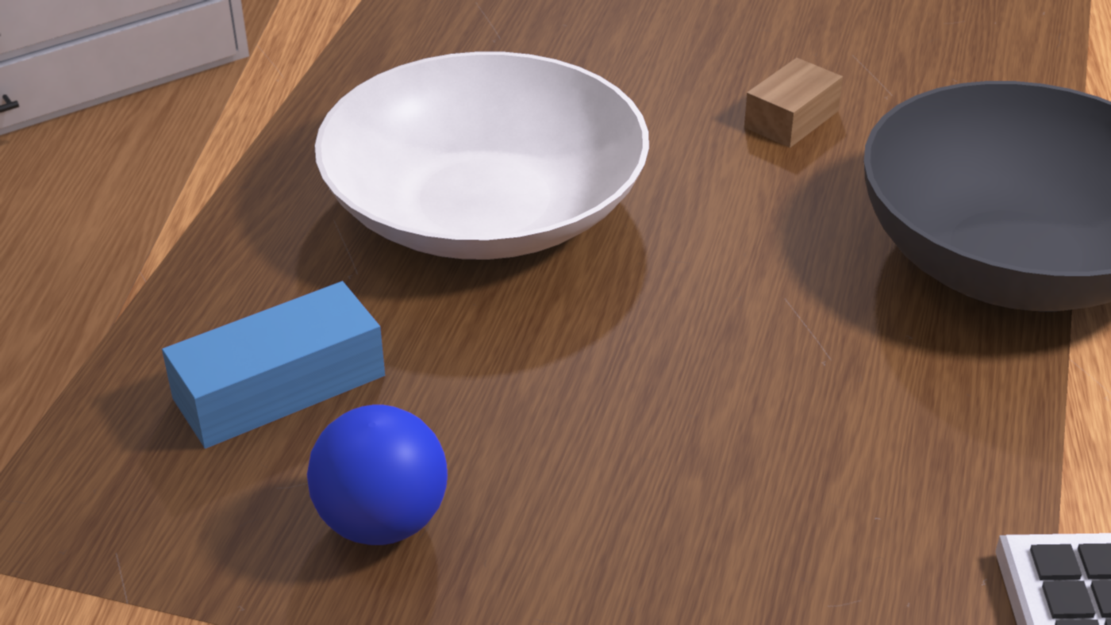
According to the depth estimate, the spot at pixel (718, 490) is 67.9 cm from the camera.
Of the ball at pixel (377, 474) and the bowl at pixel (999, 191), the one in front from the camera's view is the ball.
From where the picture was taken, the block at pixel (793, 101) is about 86.9 cm away.
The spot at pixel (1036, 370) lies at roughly 73.7 cm from the camera.
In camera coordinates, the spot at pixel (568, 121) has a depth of 86.5 cm.
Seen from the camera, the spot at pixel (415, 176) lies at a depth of 85.0 cm.
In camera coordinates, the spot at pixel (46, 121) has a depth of 245.0 cm.
